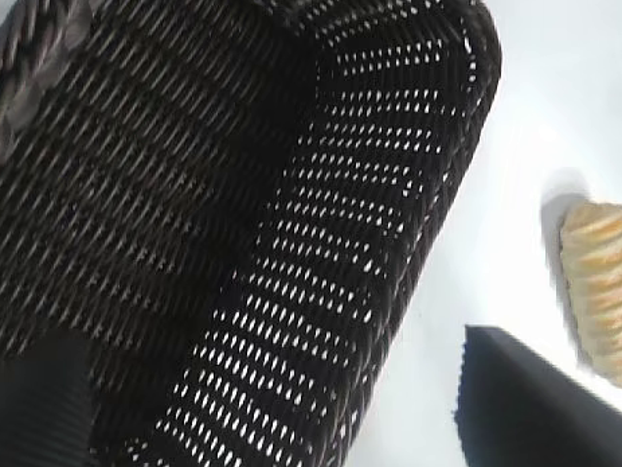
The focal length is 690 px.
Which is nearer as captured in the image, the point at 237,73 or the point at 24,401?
the point at 24,401

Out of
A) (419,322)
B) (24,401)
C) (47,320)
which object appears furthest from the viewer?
(419,322)

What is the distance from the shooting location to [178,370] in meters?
0.356

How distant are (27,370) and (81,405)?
19 mm

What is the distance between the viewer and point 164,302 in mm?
351

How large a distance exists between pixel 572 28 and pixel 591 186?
0.120 m

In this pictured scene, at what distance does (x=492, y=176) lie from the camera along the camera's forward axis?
1.603 feet

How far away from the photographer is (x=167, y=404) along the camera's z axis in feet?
1.161

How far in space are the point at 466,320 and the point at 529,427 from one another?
0.386 meters

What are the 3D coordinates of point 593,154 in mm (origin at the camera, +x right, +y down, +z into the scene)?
(217, -61, 546)

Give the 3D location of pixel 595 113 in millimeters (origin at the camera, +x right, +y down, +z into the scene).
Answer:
(219, -92, 545)

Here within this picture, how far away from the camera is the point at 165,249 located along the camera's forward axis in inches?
13.78

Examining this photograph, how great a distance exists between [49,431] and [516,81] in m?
0.459

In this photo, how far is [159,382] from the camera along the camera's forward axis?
1.154ft

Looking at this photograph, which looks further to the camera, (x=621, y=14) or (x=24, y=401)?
(x=621, y=14)

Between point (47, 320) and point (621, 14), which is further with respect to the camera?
point (621, 14)

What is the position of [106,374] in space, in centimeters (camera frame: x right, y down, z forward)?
(-10.0, 6.9, 33.7)

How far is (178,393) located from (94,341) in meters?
0.051

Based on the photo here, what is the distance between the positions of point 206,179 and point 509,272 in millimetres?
248

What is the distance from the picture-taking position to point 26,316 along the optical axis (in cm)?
31.5

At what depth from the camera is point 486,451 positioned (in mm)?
116

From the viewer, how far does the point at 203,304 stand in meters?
0.363

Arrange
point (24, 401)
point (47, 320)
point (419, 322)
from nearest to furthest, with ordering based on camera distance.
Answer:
point (24, 401)
point (47, 320)
point (419, 322)
